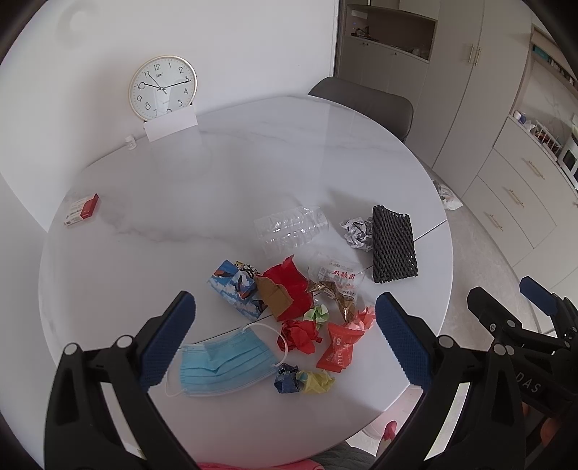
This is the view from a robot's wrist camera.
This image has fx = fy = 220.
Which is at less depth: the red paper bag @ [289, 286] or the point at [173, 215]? The red paper bag @ [289, 286]
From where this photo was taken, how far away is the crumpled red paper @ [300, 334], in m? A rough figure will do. 0.28 m
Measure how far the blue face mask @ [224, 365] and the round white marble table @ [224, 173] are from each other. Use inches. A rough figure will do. 17 in
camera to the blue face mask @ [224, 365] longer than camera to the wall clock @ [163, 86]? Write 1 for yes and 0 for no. 0
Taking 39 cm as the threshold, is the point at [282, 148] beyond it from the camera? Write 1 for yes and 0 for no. 1
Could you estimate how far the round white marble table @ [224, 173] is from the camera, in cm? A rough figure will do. 52 cm
